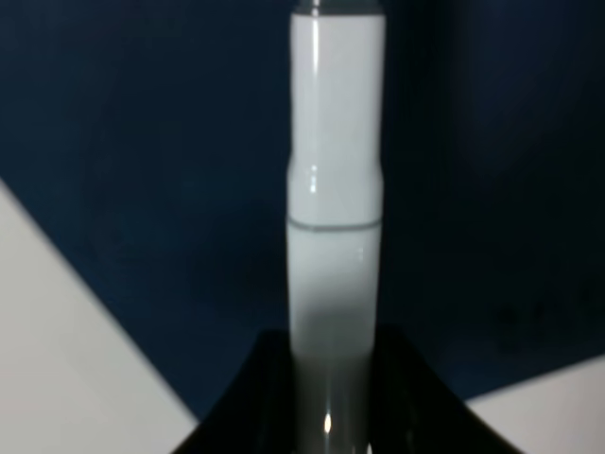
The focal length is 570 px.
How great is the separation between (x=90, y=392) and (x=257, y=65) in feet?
0.438

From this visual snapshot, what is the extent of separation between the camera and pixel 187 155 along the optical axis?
0.150 metres

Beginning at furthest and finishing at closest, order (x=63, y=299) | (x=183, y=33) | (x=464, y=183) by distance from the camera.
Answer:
(x=63, y=299) > (x=464, y=183) > (x=183, y=33)

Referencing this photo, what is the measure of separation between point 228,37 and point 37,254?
9.3 cm

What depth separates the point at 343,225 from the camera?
0.323 ft

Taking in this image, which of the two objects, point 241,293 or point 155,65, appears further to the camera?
point 241,293

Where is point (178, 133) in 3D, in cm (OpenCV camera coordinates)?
(-3.2, -2.3, 14.8)

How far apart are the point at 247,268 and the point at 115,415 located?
0.285ft

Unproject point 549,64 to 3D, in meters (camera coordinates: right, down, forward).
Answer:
(0.061, -0.039, 0.142)

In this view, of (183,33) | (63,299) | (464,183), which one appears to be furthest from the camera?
(63,299)

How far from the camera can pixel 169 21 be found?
0.134m

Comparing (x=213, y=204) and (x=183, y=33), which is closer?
(x=183, y=33)

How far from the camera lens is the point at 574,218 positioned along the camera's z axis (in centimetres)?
16.1

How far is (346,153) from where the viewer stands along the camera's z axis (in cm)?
9.5

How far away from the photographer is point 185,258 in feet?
0.545

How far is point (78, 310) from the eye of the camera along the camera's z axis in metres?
0.187

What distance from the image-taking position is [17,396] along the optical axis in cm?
20.5

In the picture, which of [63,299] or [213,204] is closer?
[213,204]

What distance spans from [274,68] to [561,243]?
0.311 feet

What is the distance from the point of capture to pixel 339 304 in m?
0.102

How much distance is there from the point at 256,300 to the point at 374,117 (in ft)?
0.300

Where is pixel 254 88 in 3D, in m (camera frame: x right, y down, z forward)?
(-0.012, -0.033, 0.142)

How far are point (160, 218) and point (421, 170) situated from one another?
73 millimetres
